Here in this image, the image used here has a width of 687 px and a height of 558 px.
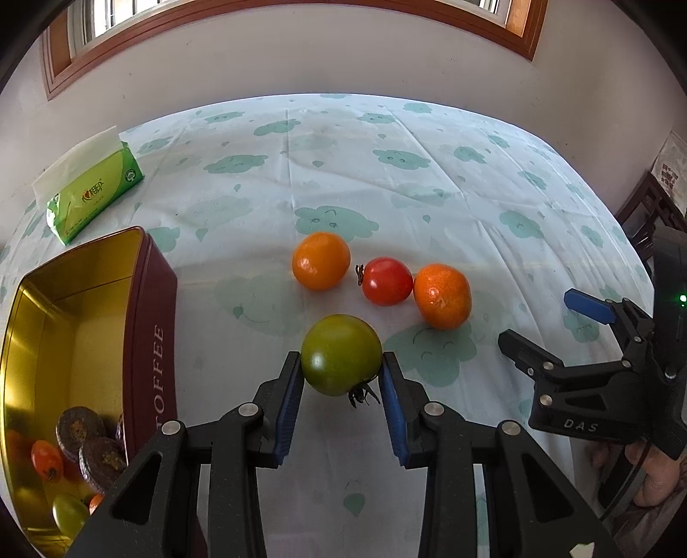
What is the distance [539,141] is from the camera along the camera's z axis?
0.446 meters

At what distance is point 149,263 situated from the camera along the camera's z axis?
12.6 cm

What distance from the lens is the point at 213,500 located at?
0.128ft

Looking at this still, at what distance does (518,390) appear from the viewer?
14.1cm

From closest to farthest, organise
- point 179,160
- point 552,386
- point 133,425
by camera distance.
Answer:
point 133,425
point 552,386
point 179,160

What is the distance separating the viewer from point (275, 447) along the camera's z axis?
0.210 ft

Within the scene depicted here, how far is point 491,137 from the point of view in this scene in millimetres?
373

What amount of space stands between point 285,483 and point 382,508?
0.053m

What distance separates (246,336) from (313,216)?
109 millimetres

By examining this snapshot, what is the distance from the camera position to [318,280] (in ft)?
0.507

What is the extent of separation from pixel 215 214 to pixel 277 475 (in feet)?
0.665

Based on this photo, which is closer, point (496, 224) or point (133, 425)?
point (133, 425)

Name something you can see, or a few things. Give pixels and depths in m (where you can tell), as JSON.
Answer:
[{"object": "tin box", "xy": [150, 344], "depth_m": 0.113}, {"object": "orange tomato", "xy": [321, 261], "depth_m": 0.152}, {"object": "mandarin", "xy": [442, 296], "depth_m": 0.139}, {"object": "green tissue pack", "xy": [95, 195]}, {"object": "small red-orange tomato", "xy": [46, 459]}, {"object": "red tomato", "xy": [387, 281], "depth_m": 0.152}]

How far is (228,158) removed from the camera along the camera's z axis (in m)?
0.255

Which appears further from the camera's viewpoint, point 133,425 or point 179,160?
point 179,160

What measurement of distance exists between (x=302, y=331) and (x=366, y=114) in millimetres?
360

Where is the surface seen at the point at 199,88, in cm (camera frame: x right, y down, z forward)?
(-37.6, -53.7, 46.6)

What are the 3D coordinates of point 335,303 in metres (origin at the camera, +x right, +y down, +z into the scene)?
(-0.004, 0.007, 0.168)
